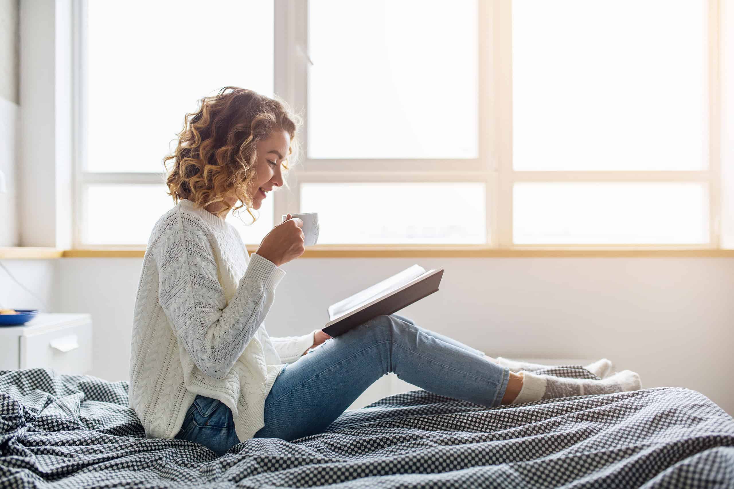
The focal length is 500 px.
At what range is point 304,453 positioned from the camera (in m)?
0.89

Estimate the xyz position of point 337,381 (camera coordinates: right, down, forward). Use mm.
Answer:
(-63, 291, 1061)

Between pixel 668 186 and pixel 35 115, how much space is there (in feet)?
9.14

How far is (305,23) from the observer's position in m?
2.21

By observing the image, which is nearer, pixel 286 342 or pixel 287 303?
pixel 286 342

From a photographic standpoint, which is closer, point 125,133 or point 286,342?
point 286,342

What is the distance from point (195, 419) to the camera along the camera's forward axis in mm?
1060

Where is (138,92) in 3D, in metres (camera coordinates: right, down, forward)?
(-1.06, -0.71, 2.33)

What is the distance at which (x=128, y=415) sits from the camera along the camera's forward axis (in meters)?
1.17

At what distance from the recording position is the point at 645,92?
221 cm

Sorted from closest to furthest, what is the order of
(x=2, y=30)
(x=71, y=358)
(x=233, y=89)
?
(x=233, y=89), (x=71, y=358), (x=2, y=30)

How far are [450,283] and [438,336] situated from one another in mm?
937

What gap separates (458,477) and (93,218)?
2.18 metres

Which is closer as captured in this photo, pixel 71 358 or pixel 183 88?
pixel 71 358

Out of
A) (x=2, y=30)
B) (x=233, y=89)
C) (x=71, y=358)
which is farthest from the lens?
(x=2, y=30)

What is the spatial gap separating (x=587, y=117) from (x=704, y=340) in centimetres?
105

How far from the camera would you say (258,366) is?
1.08m

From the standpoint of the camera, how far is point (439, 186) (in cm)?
223

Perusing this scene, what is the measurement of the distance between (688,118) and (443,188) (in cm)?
112

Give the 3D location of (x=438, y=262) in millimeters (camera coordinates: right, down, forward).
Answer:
(299, 74, 2088)

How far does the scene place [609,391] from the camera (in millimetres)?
1188

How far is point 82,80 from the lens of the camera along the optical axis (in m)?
2.31

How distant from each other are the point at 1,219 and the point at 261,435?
5.54 ft
